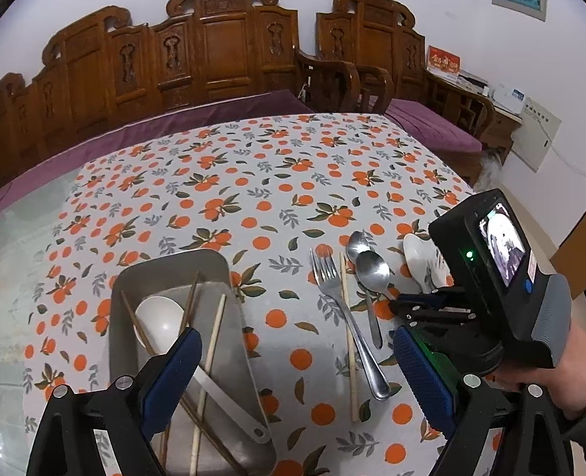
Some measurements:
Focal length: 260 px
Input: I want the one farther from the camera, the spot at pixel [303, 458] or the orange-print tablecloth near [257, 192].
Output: the orange-print tablecloth near [257, 192]
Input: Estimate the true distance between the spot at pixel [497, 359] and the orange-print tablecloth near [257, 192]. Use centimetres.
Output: ~36.2 cm
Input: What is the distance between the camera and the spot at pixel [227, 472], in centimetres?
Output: ~14.1 cm
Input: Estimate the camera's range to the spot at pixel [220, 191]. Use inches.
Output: ~15.2 in
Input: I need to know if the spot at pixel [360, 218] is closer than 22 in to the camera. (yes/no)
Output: yes
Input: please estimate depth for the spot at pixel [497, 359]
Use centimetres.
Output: ~10.7 cm
